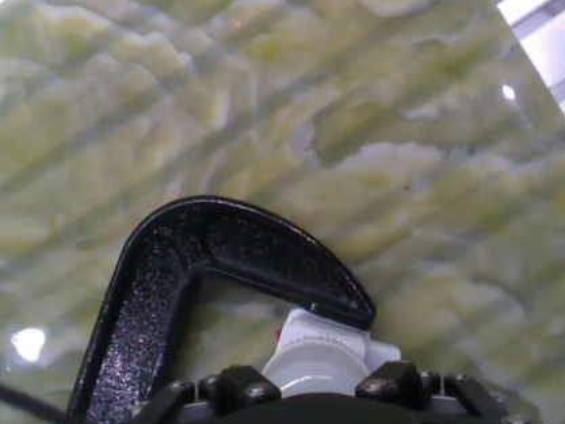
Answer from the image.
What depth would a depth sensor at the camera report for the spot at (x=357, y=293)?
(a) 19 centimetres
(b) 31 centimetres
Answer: b
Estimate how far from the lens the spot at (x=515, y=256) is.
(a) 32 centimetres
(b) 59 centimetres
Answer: a
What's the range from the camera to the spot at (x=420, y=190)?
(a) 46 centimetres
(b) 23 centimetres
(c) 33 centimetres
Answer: c
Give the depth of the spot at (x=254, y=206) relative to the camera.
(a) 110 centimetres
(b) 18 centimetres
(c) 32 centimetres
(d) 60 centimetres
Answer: c
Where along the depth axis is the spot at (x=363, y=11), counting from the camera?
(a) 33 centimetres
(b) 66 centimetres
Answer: a
